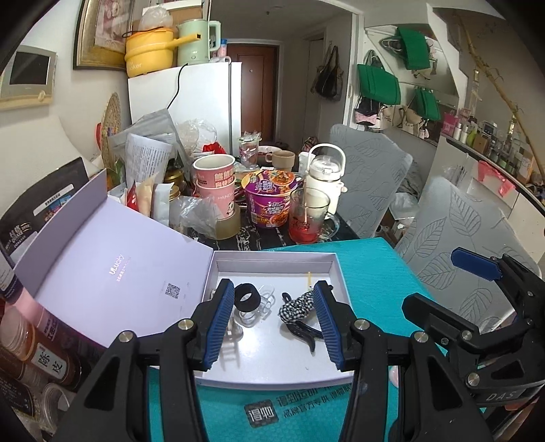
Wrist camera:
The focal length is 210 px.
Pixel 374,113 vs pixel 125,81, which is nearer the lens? Pixel 125,81.
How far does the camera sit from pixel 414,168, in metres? 1.64 m.
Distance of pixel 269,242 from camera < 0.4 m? No.
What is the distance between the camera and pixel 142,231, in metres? 0.29 m.
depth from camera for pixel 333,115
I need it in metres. 1.84 m.
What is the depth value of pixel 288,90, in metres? 2.90 m.
